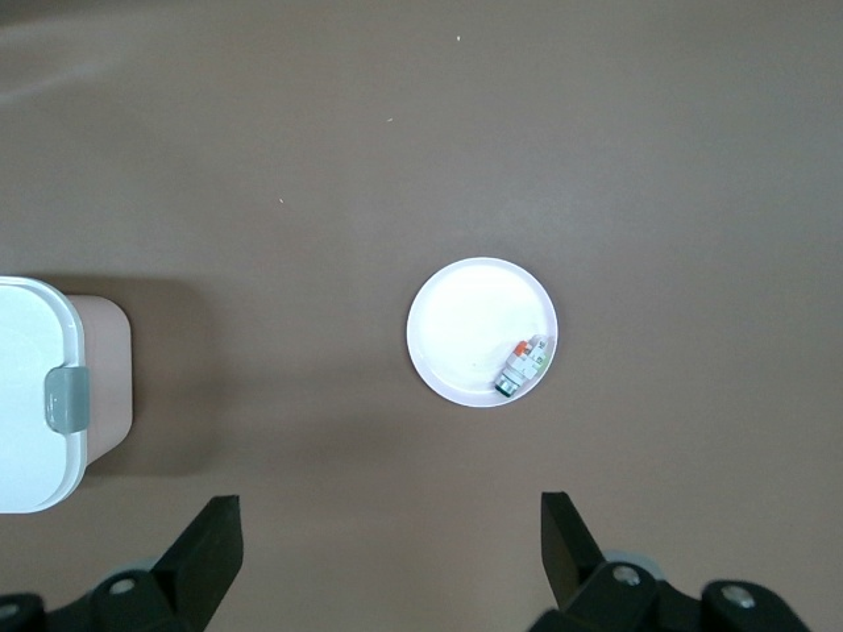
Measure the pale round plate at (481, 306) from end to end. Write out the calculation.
True size ≈ 18.5 cm
Opposite edges: (407, 332), (557, 332)
Size in pixels = 557 - 407 = 150 px
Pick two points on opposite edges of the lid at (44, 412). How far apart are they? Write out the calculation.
True size ≈ 22.7 cm
Opposite edges: (44, 283), (44, 508)
Size in pixels = 508 - 283 = 225 px
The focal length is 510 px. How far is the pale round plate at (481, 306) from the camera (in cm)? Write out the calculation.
Distance = focal length · true size / size in pixels = 510 · 18.5 / 150 = 62.9 cm
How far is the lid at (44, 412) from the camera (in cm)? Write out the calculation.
Distance = focal length · true size / size in pixels = 510 · 22.7 / 225 = 51.5 cm
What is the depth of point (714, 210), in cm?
62.5
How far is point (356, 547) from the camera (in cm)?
66.4
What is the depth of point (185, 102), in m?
0.628
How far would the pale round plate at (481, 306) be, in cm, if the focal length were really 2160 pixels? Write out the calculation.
Distance = focal length · true size / size in pixels = 2160 · 18.5 / 150 = 266.4 cm
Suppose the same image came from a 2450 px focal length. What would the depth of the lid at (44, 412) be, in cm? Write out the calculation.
Distance = focal length · true size / size in pixels = 2450 · 22.7 / 225 = 247.2 cm
